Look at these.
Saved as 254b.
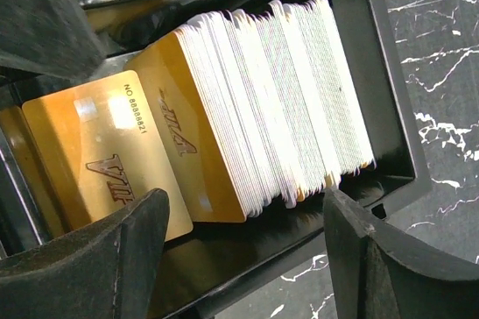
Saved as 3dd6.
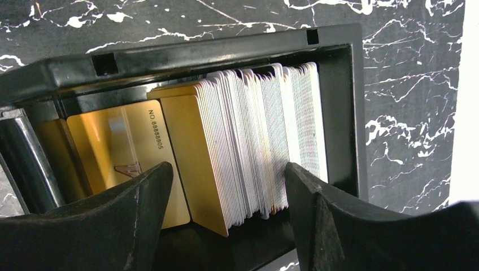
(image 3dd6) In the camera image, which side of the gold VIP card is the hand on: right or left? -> right
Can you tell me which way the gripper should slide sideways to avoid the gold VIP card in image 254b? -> right
